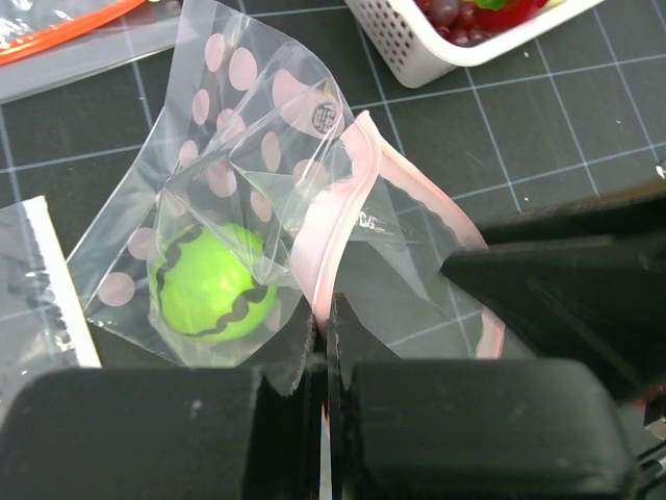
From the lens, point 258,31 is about 37.5 centimetres away.
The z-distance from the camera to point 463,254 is 16.9 centimetres.
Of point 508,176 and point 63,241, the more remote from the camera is point 508,176.
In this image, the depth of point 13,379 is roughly 27.6 centimetres.
